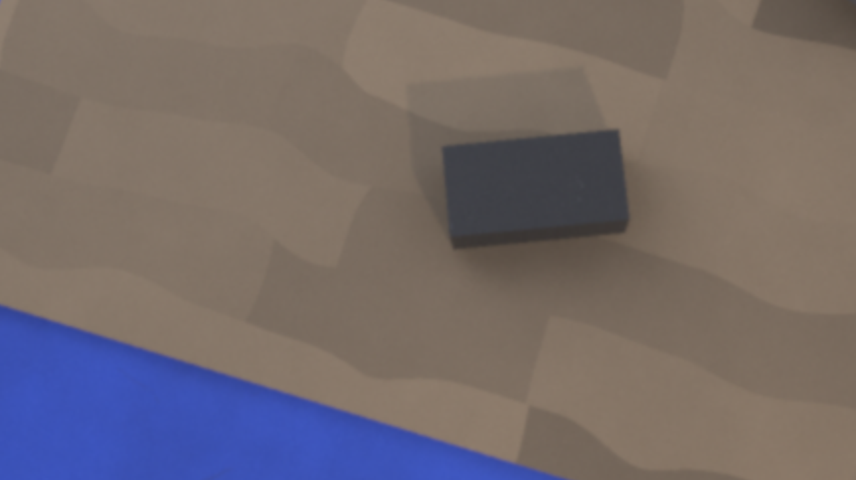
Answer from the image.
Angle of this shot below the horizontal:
74°
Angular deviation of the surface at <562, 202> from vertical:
90°
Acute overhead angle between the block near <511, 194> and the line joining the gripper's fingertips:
7°
